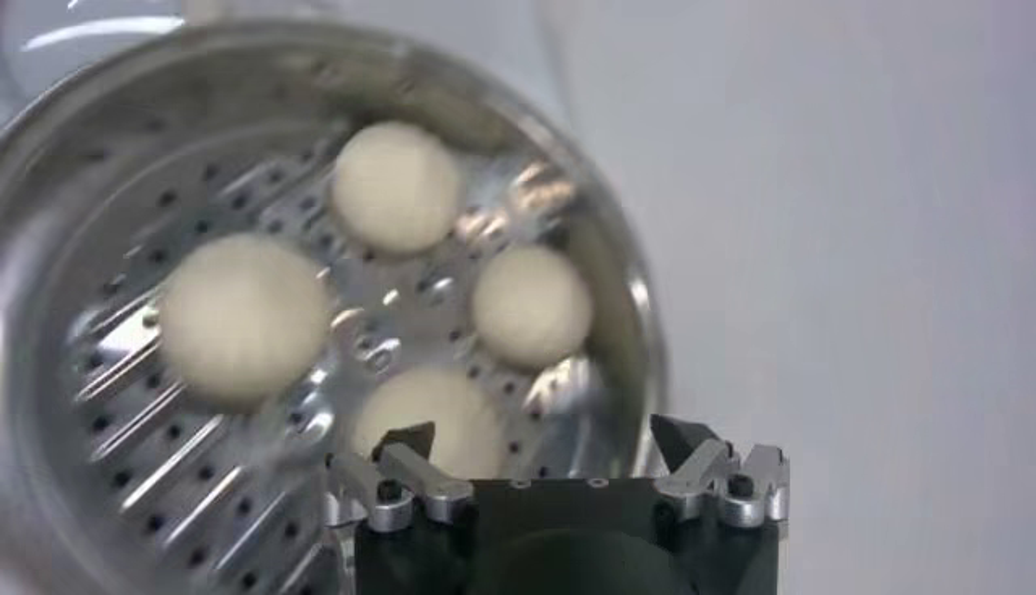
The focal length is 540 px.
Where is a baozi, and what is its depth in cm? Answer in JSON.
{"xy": [533, 304], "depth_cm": 29.7}
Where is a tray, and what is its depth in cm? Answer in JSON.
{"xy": [178, 461], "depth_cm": 23.5}
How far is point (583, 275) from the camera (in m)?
0.321
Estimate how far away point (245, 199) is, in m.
0.295
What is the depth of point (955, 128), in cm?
34.3
